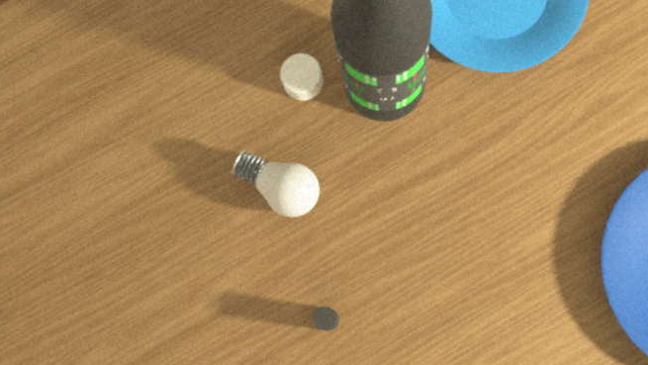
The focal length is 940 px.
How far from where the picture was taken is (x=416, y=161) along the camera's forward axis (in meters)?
0.87

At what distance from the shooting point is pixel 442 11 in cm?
88.5

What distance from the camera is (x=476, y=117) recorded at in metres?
0.87

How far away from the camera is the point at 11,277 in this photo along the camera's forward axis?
0.88 metres

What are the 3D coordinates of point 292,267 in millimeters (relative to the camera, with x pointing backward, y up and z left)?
(-862, -78, 29)

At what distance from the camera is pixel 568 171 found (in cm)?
85.8

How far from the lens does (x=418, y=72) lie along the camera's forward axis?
770mm

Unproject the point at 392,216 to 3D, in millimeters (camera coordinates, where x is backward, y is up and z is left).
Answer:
(-863, -31, -63)

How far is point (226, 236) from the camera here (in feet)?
2.86

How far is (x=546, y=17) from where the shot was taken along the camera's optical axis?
2.879 ft

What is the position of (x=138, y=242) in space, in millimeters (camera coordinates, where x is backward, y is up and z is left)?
(-877, -56, 172)

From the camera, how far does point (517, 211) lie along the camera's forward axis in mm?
855
